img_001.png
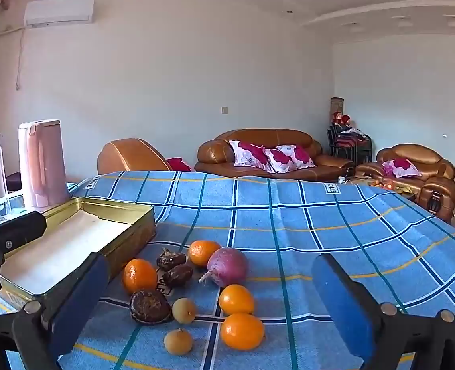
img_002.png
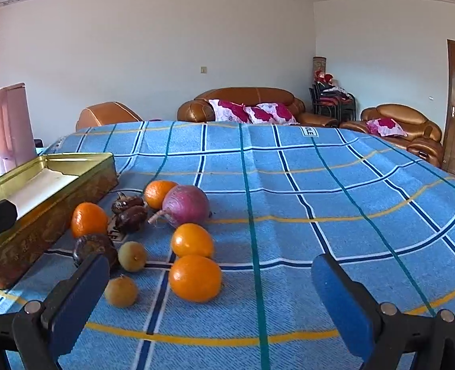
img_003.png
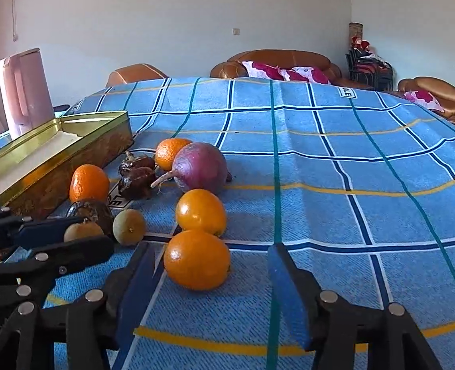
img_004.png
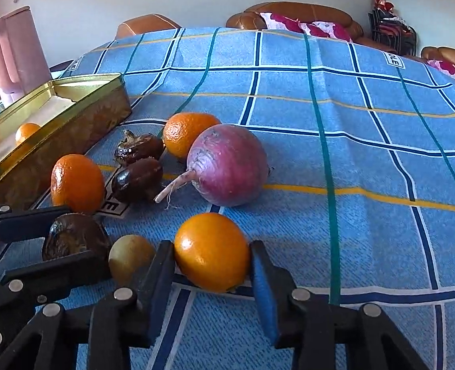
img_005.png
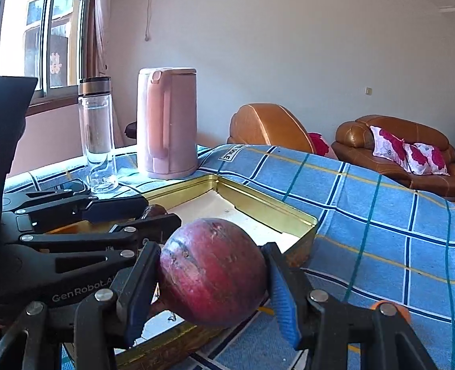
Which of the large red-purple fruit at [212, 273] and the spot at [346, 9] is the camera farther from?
The spot at [346, 9].
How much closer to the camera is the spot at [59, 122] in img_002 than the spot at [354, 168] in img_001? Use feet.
4.3 ft.
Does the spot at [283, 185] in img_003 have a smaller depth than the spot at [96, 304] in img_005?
No.
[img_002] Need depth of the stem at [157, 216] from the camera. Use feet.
Roughly 0.8 ft.
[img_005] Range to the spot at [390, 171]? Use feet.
Roughly 5.9 ft.
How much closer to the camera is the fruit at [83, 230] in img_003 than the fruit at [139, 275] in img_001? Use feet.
0.4 ft.
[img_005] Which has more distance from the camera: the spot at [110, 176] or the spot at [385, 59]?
The spot at [385, 59].
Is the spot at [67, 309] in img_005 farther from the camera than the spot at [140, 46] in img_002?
No.
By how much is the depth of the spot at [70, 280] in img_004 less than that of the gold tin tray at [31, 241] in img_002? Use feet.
0.3 ft.
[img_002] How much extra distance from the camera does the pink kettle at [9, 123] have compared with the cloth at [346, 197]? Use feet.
Roughly 0.2 ft.
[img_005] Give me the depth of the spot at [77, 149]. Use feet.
Roughly 5.5 ft.
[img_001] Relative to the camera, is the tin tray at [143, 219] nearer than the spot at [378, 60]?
Yes.
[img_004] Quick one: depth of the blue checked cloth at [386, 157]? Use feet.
Roughly 0.6 ft.
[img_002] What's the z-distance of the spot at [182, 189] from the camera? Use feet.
Roughly 0.8 ft.
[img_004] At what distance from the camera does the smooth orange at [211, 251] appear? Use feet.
Roughly 0.3 ft.
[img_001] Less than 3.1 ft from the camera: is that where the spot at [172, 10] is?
No.
